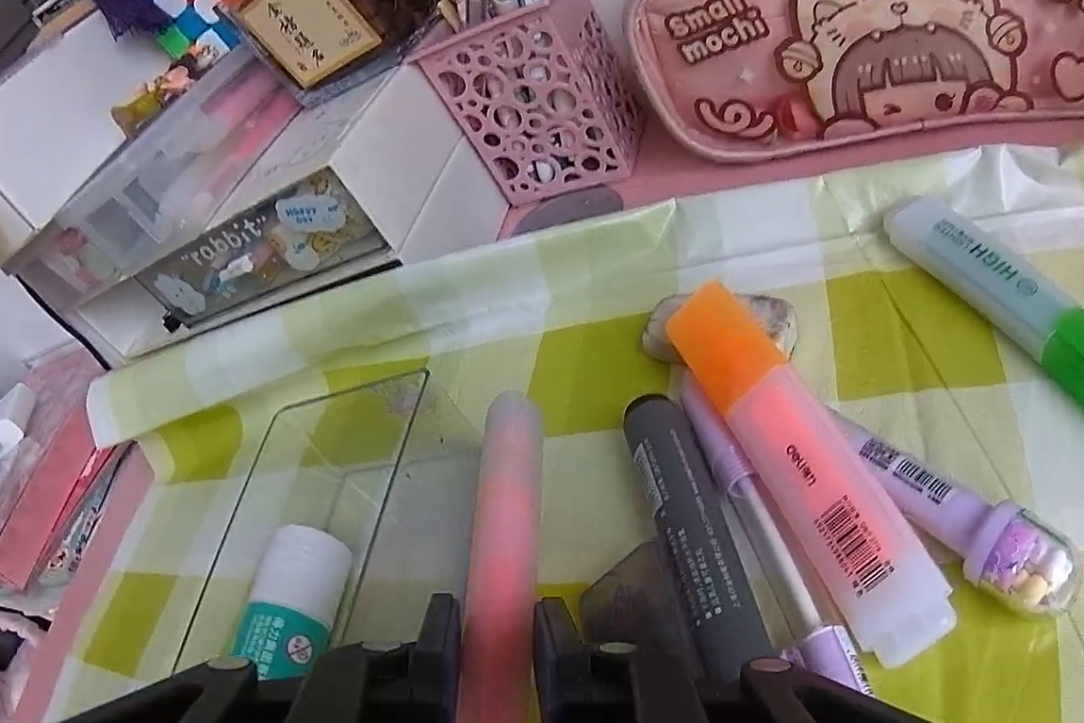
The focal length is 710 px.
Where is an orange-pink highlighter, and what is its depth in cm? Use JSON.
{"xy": [870, 559], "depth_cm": 13.7}
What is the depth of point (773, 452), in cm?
16.3
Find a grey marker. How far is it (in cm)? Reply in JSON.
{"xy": [681, 495], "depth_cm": 17.5}
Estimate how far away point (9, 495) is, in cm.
48.7
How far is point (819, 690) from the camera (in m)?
0.076
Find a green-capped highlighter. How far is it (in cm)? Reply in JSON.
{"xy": [1075, 346], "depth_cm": 13.7}
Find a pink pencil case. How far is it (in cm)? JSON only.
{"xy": [849, 6], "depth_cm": 19.1}
